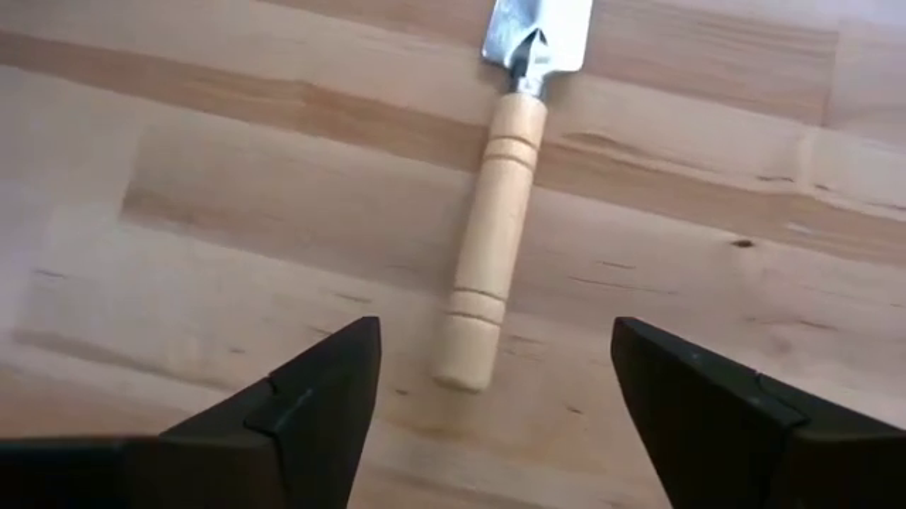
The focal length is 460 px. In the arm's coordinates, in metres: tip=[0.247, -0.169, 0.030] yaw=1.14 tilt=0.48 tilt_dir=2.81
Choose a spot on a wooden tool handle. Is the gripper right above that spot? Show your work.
Wooden tool handle: pixel (479, 296)
Where the gripper would land: (500, 325)
Gap right in the image ≈ -0.006 m
Gap up in the image ≈ 0.009 m
Image right, in the arm's axes = (cos(yaw), sin(yaw)) = (cos(1.14), sin(1.14)) = (0.418, 0.909)
Image up, in the arm's axes = (-sin(yaw), cos(yaw)) = (-0.909, 0.418)
Move = gap right × image right + gap up × image up = -0.006 × (0.418, 0.909) + 0.009 × (-0.909, 0.418) = (-0.011, -0.002) m
Target = tip + move = (0.247, -0.169) + (-0.011, -0.002) = (0.236, -0.171) m
Length of the move = √((-0.011)² + (-0.002)²) = 0.011 m
Lined up (within 0.02 m)? 0.011 < 0.02, so yes
